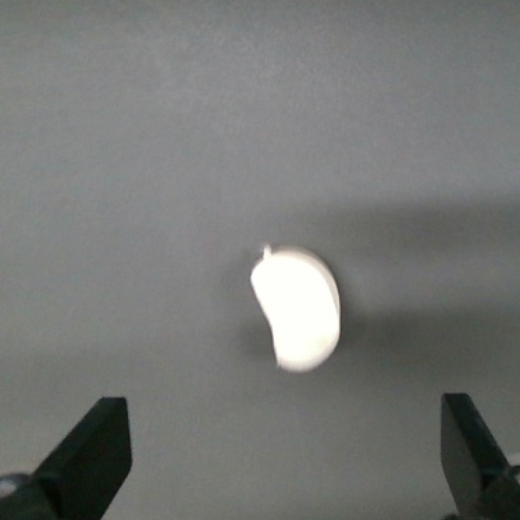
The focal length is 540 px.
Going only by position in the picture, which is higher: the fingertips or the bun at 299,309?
the bun at 299,309

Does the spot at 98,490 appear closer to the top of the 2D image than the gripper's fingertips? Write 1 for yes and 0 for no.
0

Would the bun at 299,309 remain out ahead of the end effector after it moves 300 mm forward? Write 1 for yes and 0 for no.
0

